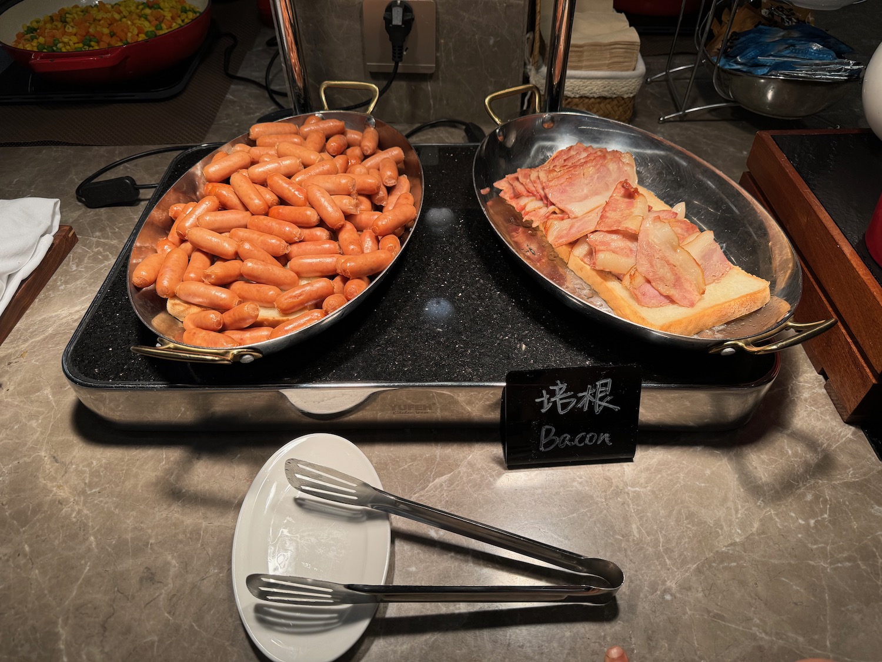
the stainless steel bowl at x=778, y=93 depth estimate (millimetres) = 897
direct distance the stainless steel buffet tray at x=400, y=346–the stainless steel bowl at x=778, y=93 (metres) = 0.562
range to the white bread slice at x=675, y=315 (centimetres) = 61.8
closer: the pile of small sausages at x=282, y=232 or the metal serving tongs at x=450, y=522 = metal serving tongs
